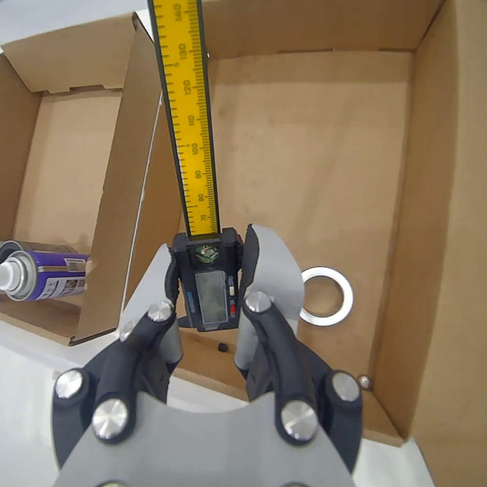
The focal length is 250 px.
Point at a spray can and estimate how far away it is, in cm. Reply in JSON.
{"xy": [29, 274], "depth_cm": 20.1}
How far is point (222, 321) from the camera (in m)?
0.137
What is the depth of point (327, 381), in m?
0.069
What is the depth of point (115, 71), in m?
0.279
